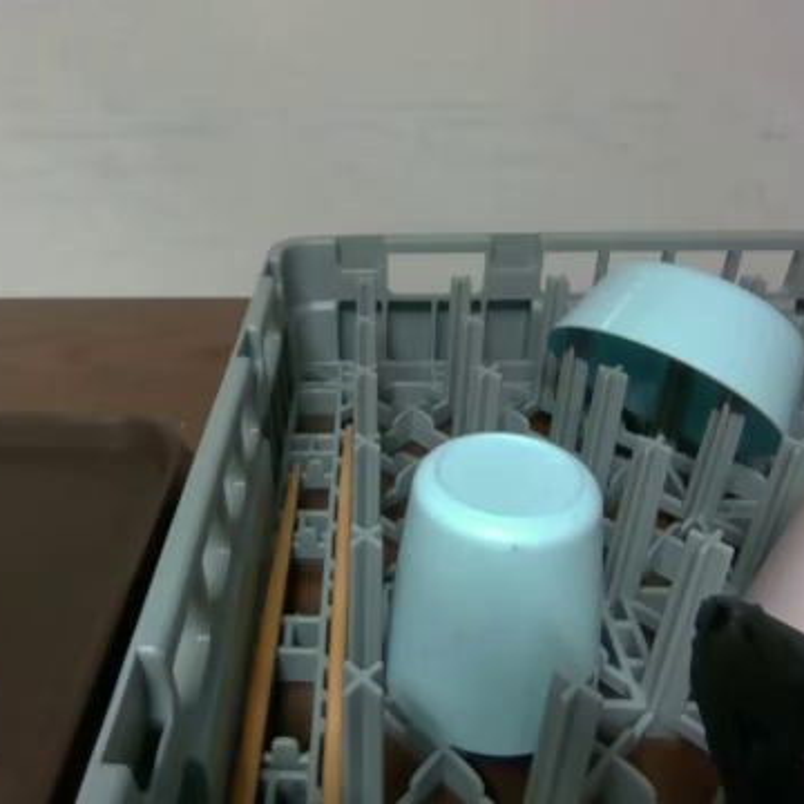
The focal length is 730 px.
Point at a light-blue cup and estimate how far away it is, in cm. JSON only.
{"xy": [704, 345], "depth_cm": 30.0}
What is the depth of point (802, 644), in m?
0.078
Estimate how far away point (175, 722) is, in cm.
18.9
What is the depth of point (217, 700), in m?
0.228
